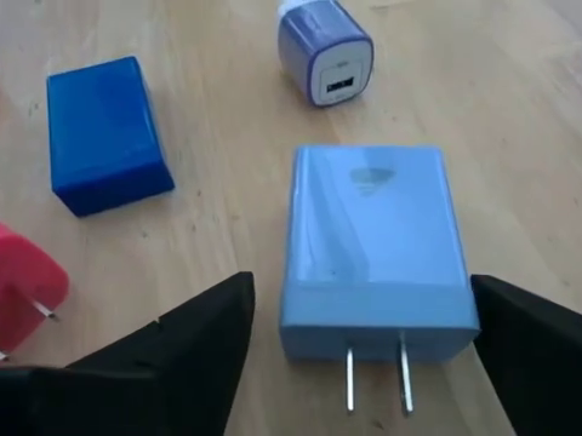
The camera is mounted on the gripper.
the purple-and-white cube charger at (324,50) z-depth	14 centimeters.
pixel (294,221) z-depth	10 centimeters.
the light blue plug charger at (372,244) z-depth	9 centimeters.
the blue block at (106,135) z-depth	14 centimeters.
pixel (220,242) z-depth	13 centimeters.
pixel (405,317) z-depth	8 centimeters.
